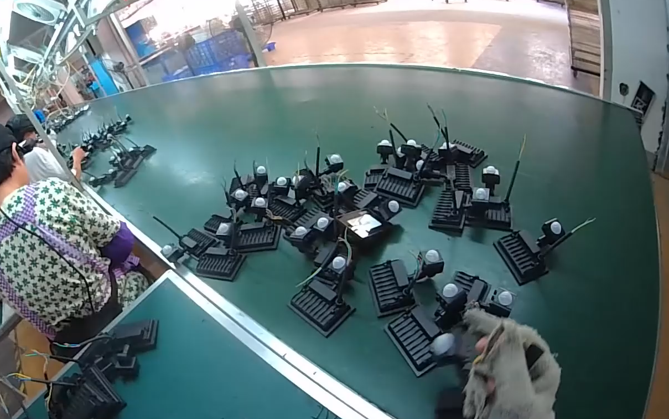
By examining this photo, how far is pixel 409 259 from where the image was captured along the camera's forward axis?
2.023 ft

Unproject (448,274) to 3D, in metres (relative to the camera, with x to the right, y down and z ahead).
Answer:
(0.214, 0.112, 0.594)

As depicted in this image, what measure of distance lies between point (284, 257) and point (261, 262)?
5.4 cm

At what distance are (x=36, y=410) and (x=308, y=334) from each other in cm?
59.0

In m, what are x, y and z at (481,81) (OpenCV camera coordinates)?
(0.586, -0.486, 1.160)

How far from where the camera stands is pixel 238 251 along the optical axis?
729mm

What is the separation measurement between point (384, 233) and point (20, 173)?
0.923 m

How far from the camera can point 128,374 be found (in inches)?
20.26

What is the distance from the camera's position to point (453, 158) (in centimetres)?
81.0

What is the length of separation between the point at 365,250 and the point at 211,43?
4.643m

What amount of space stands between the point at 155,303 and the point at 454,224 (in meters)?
0.672

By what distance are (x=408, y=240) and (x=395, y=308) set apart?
7.19 inches

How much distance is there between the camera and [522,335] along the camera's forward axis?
0.718 ft

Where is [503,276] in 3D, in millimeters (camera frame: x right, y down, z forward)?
(319, 110, 565)

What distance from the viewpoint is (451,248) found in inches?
25.69

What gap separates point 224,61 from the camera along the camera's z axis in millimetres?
4656

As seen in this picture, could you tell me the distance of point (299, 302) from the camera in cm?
59.5

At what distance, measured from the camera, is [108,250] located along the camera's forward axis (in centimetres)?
74.2
